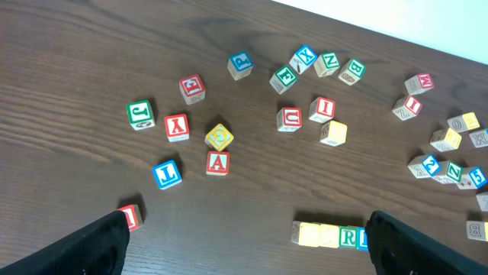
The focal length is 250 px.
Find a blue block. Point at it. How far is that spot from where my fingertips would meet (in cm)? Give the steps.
Where the fingertips would meet: pixel (243, 225), depth ≈ 9.5 cm
Blue block: pixel (165, 171), depth ≈ 33.0 cm
Ahead = object depth - fingertip depth = 33.0 - 9.5 = 23.5 cm
Right of the fingertips ≈ -10.6 cm
Down from the fingertips ≈ 1.1 cm
Straight-line distance = √(ahead² + right² + down²) = √(23.5² + (-10.6)² + 1.1²) = 25.8 cm
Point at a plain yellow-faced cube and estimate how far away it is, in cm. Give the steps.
Location: (329, 230)
Edge pixels: (328, 246), (330, 224)
Apparent span = √((330 - 328)² + (246 - 224)²) = 22 px
Actual span ≈ 3.0 cm
Depth = focal length × actual span / apparent span = 250 × 3.0 / 22 = 34.1 cm
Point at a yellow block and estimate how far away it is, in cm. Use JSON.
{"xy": [470, 118], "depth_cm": 45.7}
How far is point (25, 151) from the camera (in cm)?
32.9
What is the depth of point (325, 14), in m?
0.48
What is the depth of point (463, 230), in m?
0.43
